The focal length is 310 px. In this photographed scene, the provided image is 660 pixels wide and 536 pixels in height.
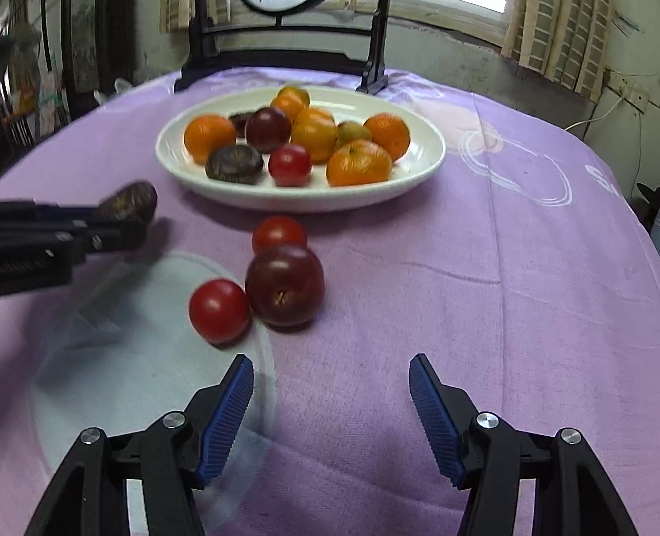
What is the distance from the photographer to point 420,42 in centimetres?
78.9

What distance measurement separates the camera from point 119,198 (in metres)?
0.152

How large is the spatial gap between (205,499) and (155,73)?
1.714m

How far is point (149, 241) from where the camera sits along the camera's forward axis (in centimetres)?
18.5

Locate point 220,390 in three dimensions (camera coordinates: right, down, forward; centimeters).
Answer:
(-3.5, 3.9, 8.9)

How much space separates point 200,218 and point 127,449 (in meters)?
0.167

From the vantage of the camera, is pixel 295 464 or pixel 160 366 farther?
pixel 160 366

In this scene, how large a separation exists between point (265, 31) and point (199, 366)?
1.708ft

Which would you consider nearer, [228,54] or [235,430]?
[235,430]

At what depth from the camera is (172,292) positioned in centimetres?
15.9

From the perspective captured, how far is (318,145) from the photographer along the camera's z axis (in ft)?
0.748

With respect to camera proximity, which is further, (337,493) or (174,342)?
(174,342)

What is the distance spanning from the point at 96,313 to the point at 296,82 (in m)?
0.441

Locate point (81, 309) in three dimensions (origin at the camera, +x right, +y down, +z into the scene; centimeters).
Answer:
(-15.6, 2.4, 14.4)

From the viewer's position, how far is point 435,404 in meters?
0.085

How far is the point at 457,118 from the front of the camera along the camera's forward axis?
1.156ft

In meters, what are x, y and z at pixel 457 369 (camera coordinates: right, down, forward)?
(0.064, 0.050, 0.139)

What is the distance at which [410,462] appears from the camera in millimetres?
108

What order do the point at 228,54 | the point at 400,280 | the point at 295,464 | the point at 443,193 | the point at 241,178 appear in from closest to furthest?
the point at 295,464
the point at 400,280
the point at 241,178
the point at 443,193
the point at 228,54

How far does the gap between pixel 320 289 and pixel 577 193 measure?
0.334m

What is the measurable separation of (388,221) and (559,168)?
287mm

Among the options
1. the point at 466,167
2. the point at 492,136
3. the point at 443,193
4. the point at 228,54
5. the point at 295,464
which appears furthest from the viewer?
the point at 228,54

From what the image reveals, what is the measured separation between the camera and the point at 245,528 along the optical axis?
3.32 inches
